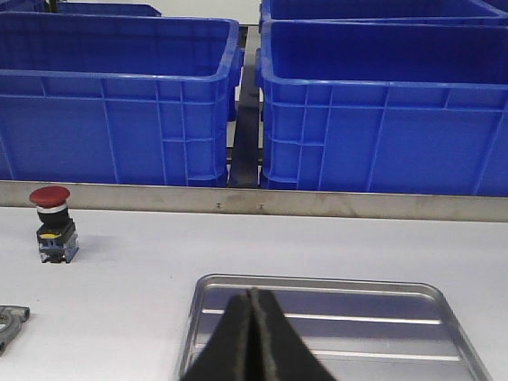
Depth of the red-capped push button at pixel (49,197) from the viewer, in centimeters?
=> 45.4cm
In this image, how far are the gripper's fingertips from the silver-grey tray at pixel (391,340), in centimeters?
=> 30.3cm
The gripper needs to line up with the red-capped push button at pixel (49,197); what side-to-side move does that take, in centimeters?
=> Left 20.3cm
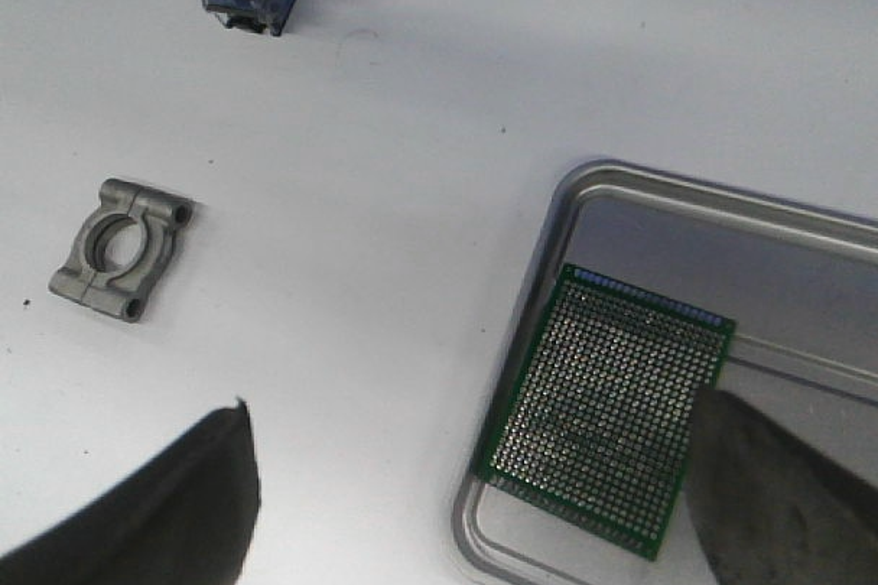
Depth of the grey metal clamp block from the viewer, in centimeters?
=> 27.8cm
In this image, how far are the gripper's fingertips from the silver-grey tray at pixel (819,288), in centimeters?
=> 16.8cm
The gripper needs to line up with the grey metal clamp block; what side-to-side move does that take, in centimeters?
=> Left 13.6cm
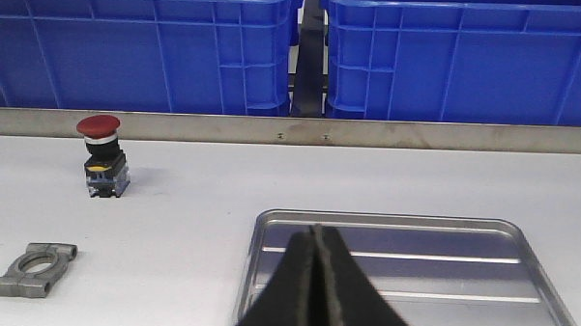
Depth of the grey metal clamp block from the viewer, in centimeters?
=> 35.3cm
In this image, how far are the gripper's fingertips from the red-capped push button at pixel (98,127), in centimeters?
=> 39.5cm
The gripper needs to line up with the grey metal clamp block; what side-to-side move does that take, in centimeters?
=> Left 21.7cm
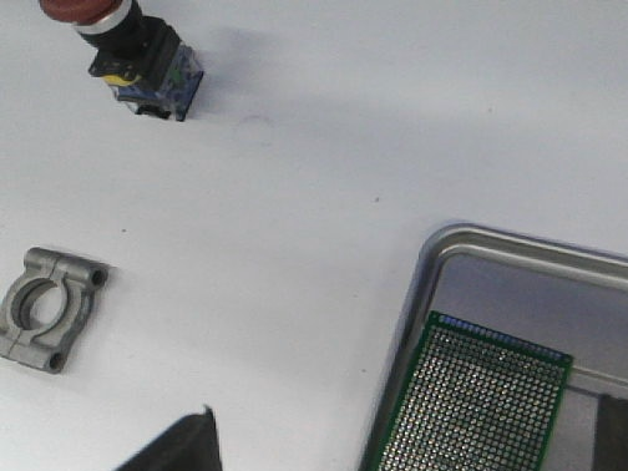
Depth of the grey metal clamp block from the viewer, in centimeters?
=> 27.3cm
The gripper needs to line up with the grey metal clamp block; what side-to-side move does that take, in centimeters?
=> Left 16.5cm
